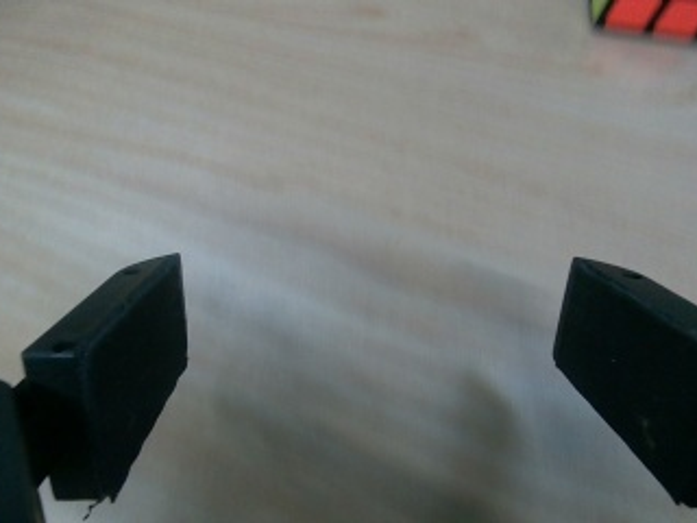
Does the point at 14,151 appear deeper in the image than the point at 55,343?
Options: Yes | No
Yes
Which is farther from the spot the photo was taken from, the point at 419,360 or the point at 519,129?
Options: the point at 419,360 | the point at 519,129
the point at 519,129
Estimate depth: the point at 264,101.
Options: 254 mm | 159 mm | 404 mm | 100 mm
159 mm
